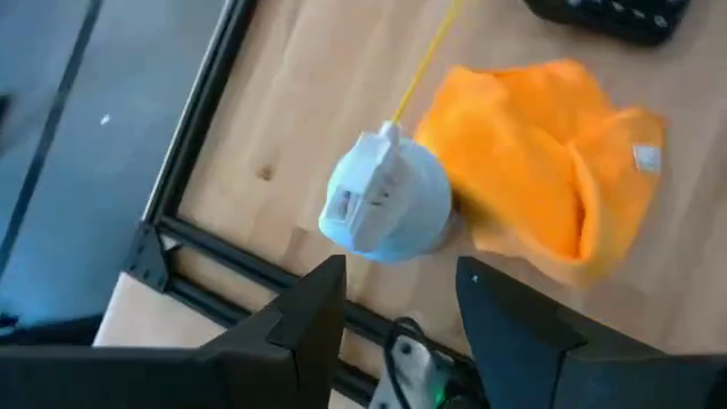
How far to the side of the end effector does the white spray bottle at 381,210 lie? Tell me briefly. Don't guess: give N/A if it isn't shown. 0.4cm left or so.
